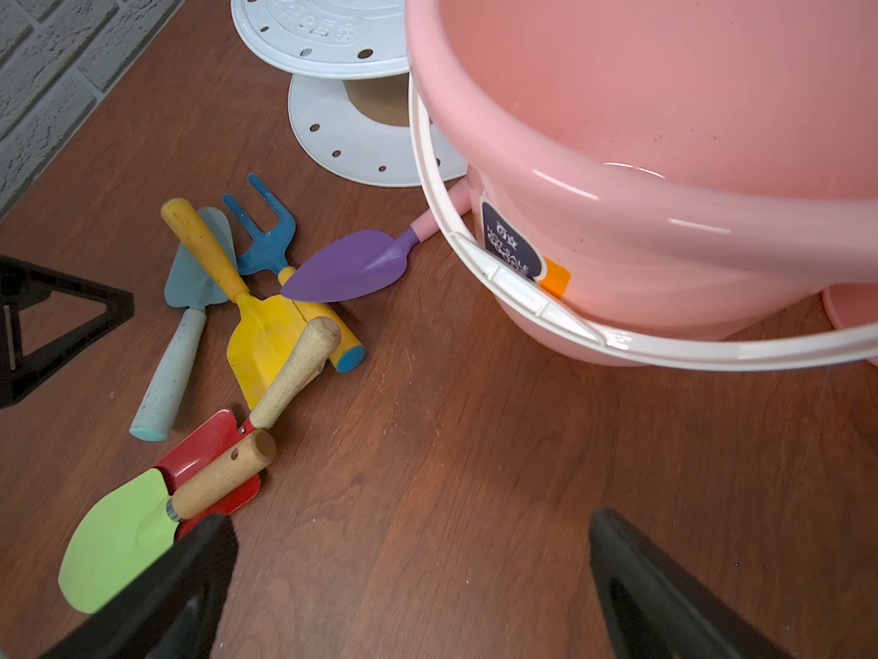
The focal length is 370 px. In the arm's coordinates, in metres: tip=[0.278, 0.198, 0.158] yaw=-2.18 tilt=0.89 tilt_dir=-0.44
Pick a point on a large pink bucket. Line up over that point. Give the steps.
Large pink bucket: at (702, 246)
Spot straight below the gripper: (462, 511)
Error right in the picture ≈ 0.070 m
Error up in the picture ≈ 0.057 m
Picture right, in the arm's axes = (cos(yaw), sin(yaw)) = (cos(-2.18), sin(-2.18)) = (-0.572, -0.820)
Picture up, in the arm's axes = (-sin(yaw), cos(yaw)) = (0.820, -0.572)
Move = error right * picture right + error up * picture up = 0.070 * (-0.572, -0.820) + 0.057 * (0.820, -0.572) = (0.007, -0.090) m
New position = tip + move = (0.278, 0.198) + (0.007, -0.090) = (0.285, 0.108) m
Distance to move = sqrt(0.007^2 + (-0.090)^2) = 0.090 m
Lined up before moving (within 0.02 m)? 0.090 >= 0.02, so no
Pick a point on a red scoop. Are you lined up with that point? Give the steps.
Red scoop: at (201, 452)
Spot straight below the gripper: (462, 511)
Error right in the picture ≈ -0.189 m
Error up in the picture ≈ 0.033 m
Picture right, in the arm's axes = (cos(yaw), sin(yaw)) = (cos(-2.18), sin(-2.18)) = (-0.572, -0.820)
Picture up, in the arm's axes = (-sin(yaw), cos(yaw)) = (0.820, -0.572)
Move = error right * picture right + error up * picture up = -0.189 * (-0.572, -0.820) + 0.033 * (0.820, -0.572) = (0.135, 0.136) m
New position = tip + move = (0.278, 0.198) + (0.135, 0.136) = (0.413, 0.334) m
Distance to move = sqrt(0.135^2 + 0.136^2) = 0.192 m
Lined up (within 0.02 m)? 0.192 >= 0.02, so no
